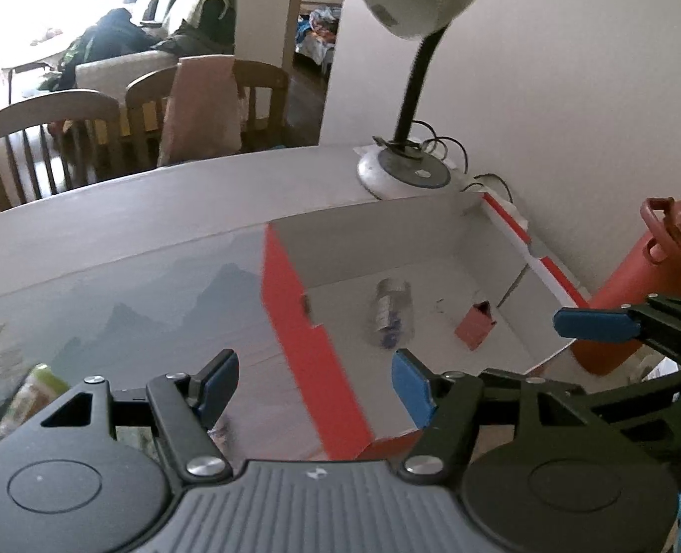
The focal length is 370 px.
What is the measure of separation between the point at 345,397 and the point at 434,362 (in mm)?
172

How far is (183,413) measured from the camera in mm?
80

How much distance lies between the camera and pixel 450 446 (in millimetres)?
67

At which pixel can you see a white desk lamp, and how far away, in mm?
[420, 70], 487 mm

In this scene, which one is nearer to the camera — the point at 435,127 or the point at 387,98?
the point at 435,127

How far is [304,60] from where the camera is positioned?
3155 millimetres

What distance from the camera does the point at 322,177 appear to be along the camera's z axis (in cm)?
56.5

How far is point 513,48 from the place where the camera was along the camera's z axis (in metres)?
0.53

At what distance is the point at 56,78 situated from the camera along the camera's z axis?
145.6cm

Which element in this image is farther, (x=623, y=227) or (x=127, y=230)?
(x=623, y=227)

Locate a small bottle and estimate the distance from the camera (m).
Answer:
[392,311], 0.370 m

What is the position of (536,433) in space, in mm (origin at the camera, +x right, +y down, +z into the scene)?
(43, 34, 68)

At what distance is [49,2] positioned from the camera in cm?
216.0

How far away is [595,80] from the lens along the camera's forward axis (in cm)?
43.0

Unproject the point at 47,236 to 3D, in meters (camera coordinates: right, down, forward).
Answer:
(-0.385, -0.051, 0.380)

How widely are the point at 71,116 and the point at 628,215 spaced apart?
3.788ft

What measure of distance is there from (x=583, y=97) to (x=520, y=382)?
595 millimetres

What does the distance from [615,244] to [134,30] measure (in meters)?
2.31

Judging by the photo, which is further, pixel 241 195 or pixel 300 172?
pixel 300 172
